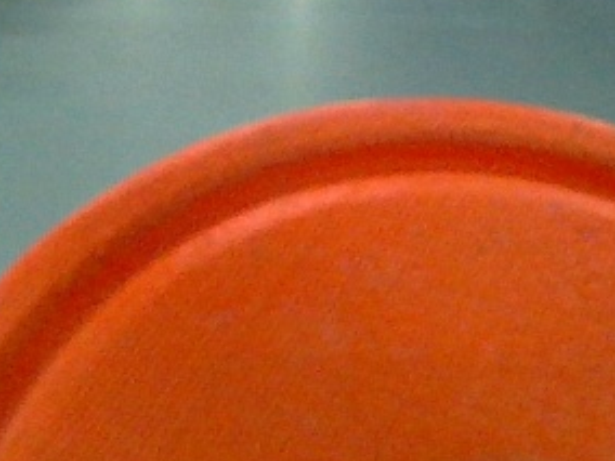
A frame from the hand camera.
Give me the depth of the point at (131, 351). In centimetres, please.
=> 10.2
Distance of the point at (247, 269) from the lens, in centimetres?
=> 10.6
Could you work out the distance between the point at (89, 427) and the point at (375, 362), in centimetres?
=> 3.4
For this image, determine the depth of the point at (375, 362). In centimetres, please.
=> 10.2
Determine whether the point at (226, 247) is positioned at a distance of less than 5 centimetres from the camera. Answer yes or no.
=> no
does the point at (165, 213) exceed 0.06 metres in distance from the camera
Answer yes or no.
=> yes
